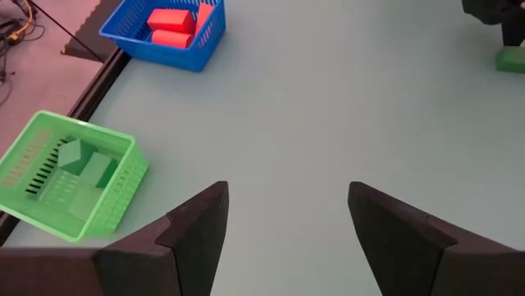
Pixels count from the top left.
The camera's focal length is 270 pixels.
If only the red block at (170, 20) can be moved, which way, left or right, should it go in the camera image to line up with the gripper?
right
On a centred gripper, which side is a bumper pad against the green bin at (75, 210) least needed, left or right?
right
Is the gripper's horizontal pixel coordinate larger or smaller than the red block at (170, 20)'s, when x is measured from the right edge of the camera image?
smaller
